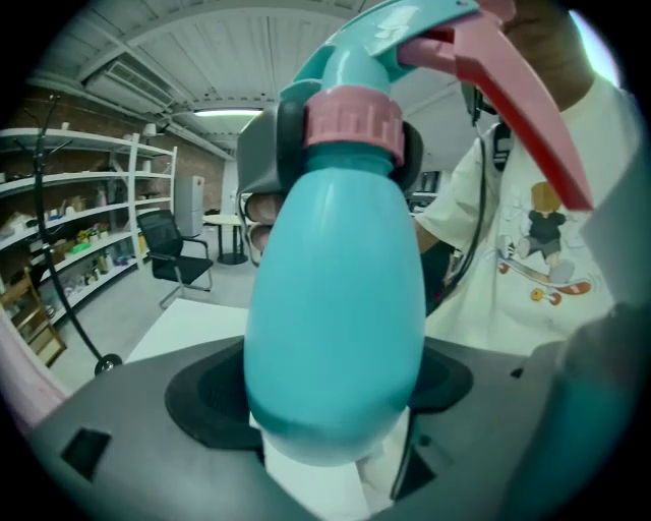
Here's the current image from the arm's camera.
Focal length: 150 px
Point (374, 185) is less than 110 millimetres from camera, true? Yes
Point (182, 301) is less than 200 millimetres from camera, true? No
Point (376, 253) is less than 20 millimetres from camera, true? No
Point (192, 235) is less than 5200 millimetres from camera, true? Yes
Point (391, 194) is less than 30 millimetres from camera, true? No
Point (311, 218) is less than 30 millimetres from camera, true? No
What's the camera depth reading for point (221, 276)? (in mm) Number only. 2152
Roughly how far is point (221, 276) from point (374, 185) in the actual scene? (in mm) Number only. 2664
